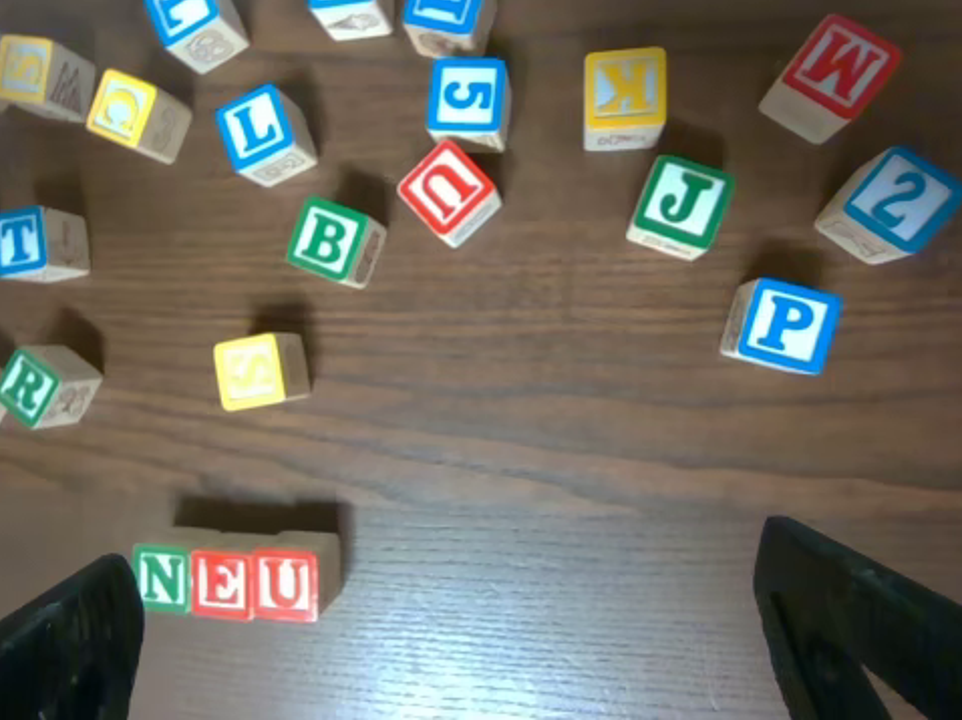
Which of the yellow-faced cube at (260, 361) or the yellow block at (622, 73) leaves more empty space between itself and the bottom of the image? the yellow block
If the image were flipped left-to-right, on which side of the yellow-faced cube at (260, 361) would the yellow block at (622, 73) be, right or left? left
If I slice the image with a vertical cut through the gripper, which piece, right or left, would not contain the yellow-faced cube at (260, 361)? right
